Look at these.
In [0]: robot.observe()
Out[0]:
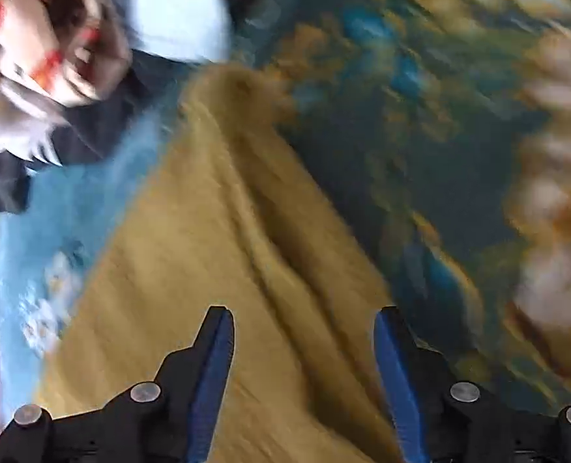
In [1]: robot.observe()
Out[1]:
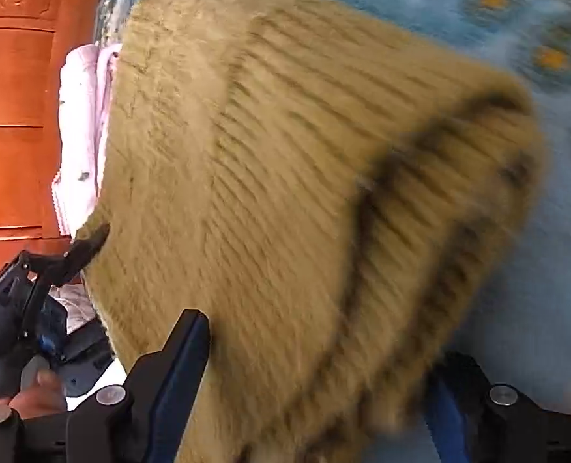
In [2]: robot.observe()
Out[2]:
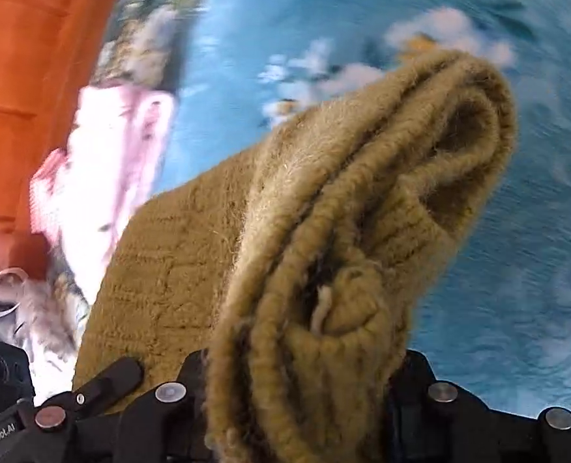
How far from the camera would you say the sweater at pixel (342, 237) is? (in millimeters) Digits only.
85
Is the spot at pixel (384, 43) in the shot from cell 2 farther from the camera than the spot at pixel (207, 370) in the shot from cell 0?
yes
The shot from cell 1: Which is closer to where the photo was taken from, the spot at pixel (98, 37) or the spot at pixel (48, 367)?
spot at pixel (48, 367)
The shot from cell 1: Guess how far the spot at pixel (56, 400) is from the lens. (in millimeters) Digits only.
235
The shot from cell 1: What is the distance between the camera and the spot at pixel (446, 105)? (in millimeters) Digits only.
68
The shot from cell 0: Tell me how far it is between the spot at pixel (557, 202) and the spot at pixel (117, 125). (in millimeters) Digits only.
320
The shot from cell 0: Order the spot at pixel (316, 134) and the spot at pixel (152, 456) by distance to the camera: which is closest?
spot at pixel (152, 456)
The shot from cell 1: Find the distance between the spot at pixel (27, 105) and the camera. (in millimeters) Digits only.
840
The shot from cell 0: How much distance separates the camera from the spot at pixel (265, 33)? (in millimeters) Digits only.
230
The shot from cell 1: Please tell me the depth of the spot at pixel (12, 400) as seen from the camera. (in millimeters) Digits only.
208
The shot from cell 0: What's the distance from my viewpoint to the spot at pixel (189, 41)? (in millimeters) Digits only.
239
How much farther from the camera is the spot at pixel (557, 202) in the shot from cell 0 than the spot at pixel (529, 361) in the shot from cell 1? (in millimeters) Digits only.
35
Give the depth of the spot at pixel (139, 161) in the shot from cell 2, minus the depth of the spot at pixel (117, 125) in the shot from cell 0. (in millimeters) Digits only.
170
